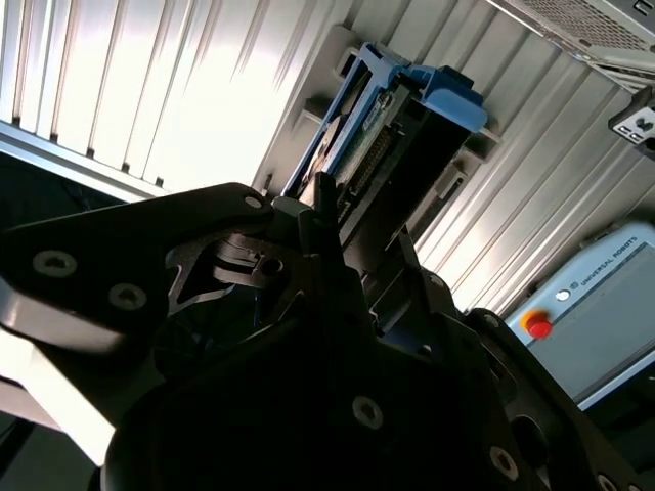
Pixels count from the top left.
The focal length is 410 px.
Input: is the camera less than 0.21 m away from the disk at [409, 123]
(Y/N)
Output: Y.
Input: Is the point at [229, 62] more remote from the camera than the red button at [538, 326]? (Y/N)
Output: N.
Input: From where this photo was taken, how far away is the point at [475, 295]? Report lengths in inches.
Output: Approx. 21.7 in.
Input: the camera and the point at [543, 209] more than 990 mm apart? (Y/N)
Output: N.
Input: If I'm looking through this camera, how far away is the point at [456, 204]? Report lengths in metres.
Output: Approx. 0.484 m.
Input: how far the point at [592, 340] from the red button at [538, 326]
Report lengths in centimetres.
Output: Approx. 11.4 cm.
